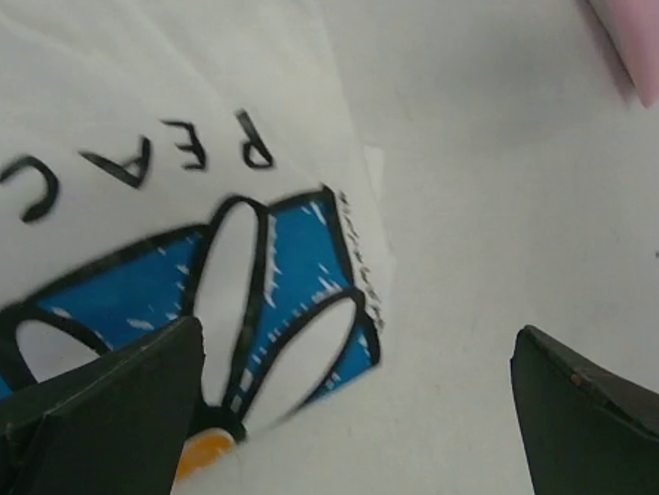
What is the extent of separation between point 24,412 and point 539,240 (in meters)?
0.396

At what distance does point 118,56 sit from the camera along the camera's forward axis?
0.818 feet

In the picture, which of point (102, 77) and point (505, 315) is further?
point (505, 315)

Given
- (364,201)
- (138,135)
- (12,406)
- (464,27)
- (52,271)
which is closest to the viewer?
(12,406)

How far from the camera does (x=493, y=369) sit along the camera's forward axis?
39.7cm

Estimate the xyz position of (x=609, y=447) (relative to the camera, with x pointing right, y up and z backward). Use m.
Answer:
(0.042, -0.030, -0.082)

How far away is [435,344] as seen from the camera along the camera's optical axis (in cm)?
36.4

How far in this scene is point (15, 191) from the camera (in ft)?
0.709

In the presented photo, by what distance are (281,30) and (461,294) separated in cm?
19.7

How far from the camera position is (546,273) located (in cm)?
43.3

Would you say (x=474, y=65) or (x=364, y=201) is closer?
(x=364, y=201)

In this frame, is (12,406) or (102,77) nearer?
(12,406)

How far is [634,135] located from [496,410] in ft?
0.962

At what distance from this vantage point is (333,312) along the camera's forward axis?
279mm

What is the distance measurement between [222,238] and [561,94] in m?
0.322

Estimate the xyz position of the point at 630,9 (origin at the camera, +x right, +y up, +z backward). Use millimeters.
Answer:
(235, 186, -436)

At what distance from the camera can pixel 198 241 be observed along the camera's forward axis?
0.244 m

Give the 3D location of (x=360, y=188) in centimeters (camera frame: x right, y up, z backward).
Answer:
(1.8, 3.2, -32.3)

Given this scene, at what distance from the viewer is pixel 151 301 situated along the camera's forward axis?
23.0cm

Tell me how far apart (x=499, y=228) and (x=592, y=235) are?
12.1cm

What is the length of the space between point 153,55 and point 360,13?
0.430 ft

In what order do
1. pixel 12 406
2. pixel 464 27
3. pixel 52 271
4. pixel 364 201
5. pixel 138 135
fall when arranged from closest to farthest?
pixel 12 406 → pixel 52 271 → pixel 138 135 → pixel 364 201 → pixel 464 27

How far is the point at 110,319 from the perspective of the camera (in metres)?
0.221
